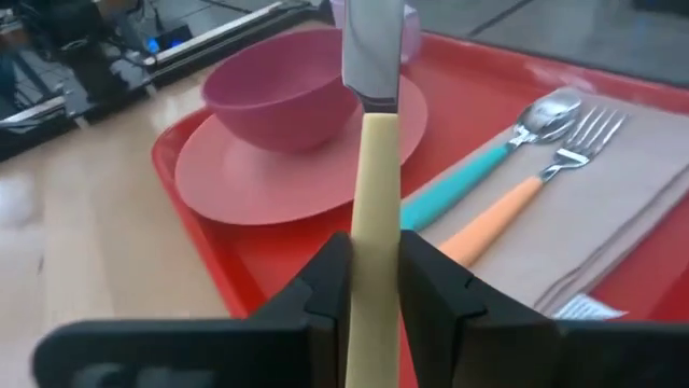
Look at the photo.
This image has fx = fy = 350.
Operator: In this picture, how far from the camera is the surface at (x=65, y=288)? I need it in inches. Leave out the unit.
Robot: 11.5
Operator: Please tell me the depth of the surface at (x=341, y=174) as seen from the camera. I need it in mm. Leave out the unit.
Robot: 305
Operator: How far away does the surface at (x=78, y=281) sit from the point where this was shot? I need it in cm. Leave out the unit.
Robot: 29.5
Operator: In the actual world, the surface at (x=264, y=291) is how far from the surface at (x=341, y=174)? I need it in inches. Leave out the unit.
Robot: 4.7
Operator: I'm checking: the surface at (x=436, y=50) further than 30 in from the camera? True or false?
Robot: false
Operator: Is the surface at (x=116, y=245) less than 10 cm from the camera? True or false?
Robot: false
